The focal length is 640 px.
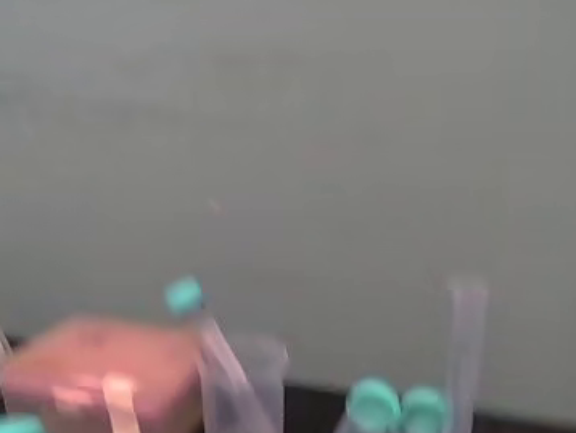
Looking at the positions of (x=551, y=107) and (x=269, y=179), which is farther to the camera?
(x=269, y=179)

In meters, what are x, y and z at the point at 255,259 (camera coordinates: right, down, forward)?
(-0.031, 0.042, 0.609)

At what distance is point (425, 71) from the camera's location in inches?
20.39

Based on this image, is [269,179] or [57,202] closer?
[269,179]

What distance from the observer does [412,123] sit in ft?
1.744

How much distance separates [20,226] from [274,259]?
286mm

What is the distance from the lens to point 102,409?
0.468 meters

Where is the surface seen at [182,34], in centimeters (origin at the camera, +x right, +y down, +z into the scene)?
(-9.1, -15.7, 57.8)

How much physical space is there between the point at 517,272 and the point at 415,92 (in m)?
0.175

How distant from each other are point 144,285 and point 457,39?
38.0cm

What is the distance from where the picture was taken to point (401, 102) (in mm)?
530

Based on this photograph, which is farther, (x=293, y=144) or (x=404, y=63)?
(x=293, y=144)

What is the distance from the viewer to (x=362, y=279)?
0.579 metres

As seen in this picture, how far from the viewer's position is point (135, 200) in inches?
24.99

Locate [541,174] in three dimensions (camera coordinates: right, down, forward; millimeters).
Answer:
(205, -34, 510)

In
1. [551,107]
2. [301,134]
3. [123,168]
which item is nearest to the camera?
[551,107]

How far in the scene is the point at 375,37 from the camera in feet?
1.719

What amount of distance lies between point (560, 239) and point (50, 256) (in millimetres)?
508

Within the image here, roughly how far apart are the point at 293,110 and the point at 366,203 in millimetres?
102

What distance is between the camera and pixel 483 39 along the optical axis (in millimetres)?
499

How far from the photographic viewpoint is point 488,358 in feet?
1.830

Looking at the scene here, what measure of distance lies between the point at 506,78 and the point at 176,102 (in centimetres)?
28.7

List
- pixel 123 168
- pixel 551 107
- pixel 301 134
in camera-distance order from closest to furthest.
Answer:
1. pixel 551 107
2. pixel 301 134
3. pixel 123 168
